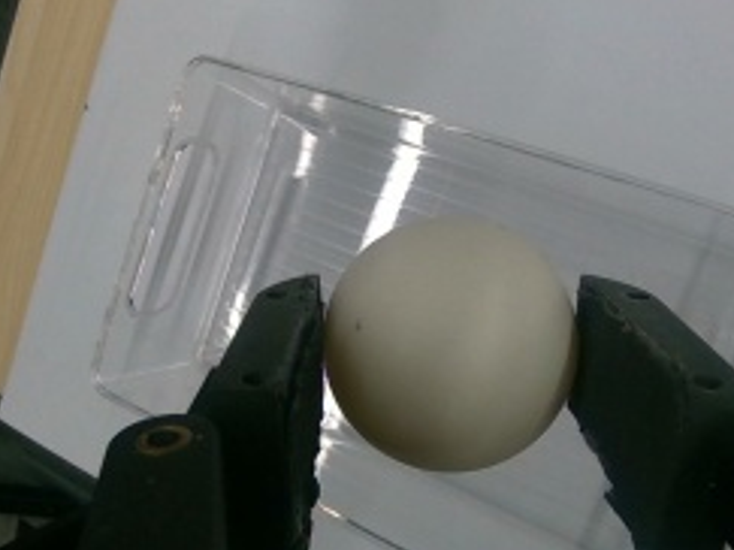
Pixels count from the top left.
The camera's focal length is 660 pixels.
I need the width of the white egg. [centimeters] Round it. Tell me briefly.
4 cm

